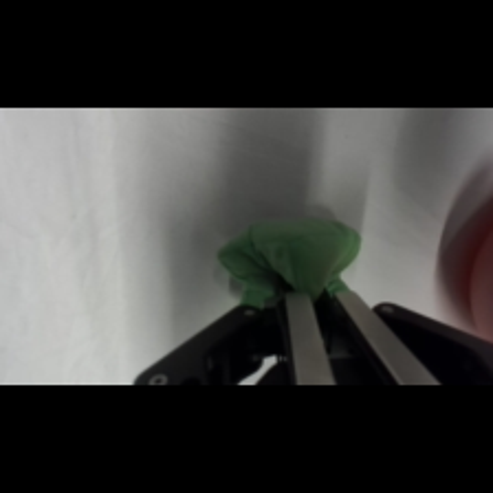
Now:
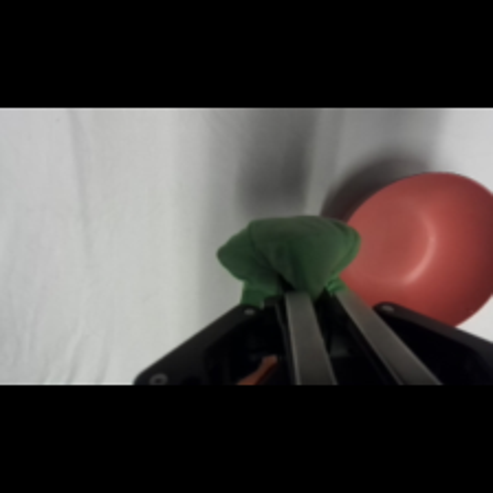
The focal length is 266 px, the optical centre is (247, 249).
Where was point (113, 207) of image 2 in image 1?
[117, 219]
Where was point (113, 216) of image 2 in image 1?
[117, 233]
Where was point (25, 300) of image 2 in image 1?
out of view
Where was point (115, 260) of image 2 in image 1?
[120, 304]
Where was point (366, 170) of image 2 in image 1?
out of view
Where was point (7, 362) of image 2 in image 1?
out of view
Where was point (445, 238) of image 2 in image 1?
out of view
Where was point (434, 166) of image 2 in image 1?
out of view
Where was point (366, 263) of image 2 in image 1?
out of view
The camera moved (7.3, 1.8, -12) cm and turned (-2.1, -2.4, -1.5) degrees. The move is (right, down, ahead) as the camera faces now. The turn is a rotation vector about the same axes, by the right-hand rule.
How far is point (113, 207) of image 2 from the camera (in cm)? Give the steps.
Same point in image 1: (117, 219)
Lens distortion: small
With the camera's turn undone = (117, 219) rotated by (2.1, 2.4, 1.5) degrees = (131, 207)
Parallax in x = 131 − 113 = 18 px
Pixels from centre = 131 − 247 = -116 px
Depth = (focal length × move right − pixels from centre × move ahead) ÷ parallax = (266 × 7.3 − (-116) × (-12)) ÷ 18 = (1941.8 − 1392) ÷ 18 = 549.8 ÷ 18 = 30.5 cm
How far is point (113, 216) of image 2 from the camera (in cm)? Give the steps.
Same point in image 1: (117, 233)
Lens distortion: small
With the camera's turn undone = (117, 233) rotated by (2.1, 2.4, 1.5) degrees = (131, 220)
Parallax in x = 131 − 113 = 18 px
Pixels from centre = 131 − 247 = -116 px
Depth = (focal length × move right − pixels from centre × move ahead) ÷ parallax = (266 × 7.3 − (-116) × (-12)) ÷ 18 = (1941.8 − 1392) ÷ 18 = 549.8 ÷ 18 = 30.5 cm
